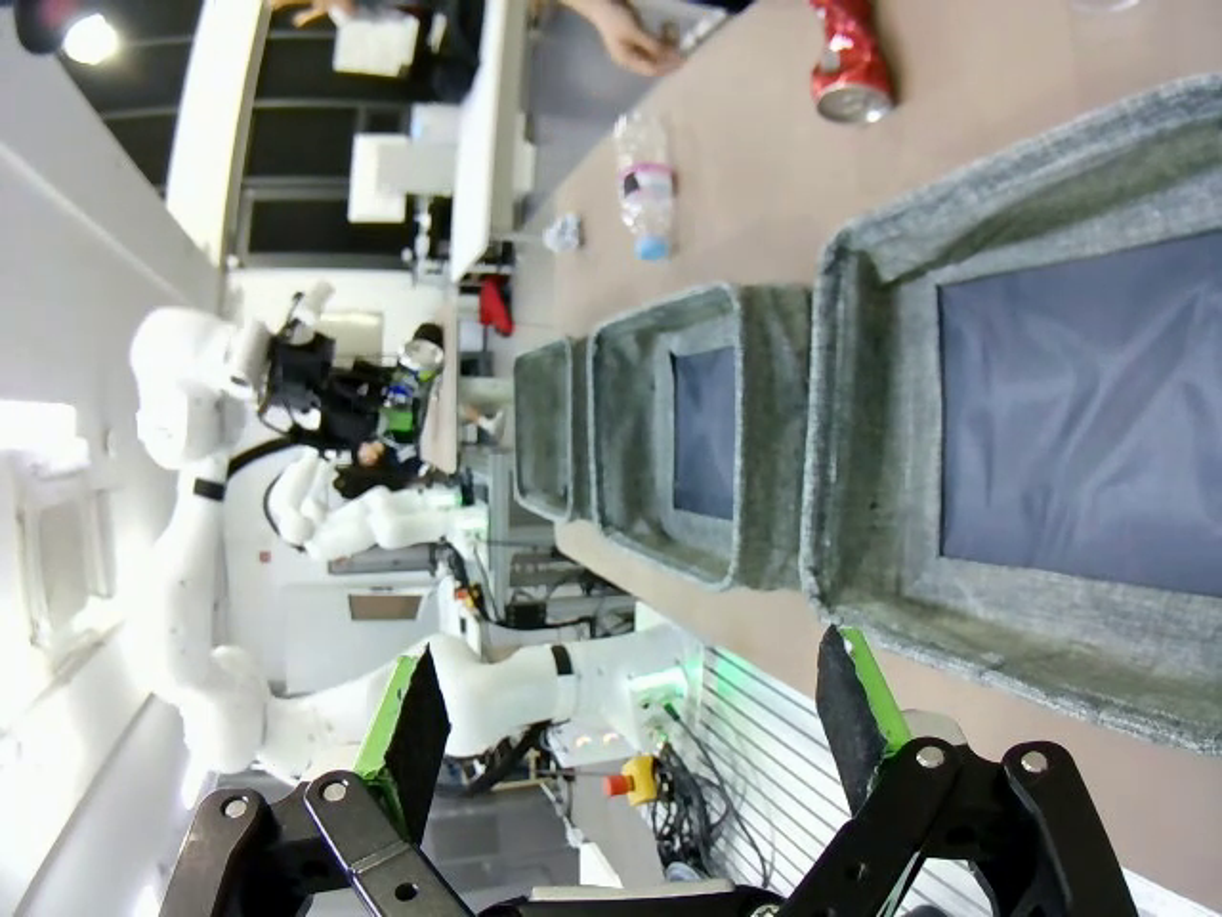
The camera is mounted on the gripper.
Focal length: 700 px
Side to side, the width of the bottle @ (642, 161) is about six centimetres.
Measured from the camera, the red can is thirty-seven centimetres away.
